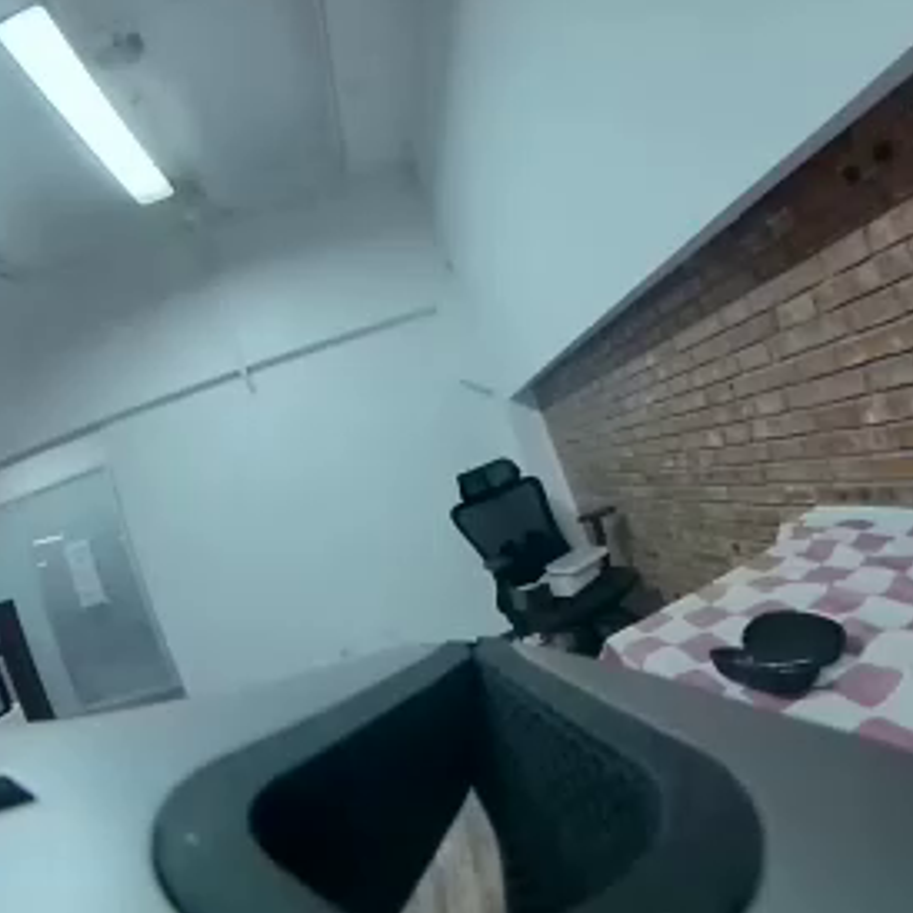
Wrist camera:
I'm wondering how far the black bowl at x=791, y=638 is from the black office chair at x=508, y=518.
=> 1924 mm.
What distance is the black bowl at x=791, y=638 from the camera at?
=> 594 mm.
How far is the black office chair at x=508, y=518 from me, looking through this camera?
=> 2473 mm.
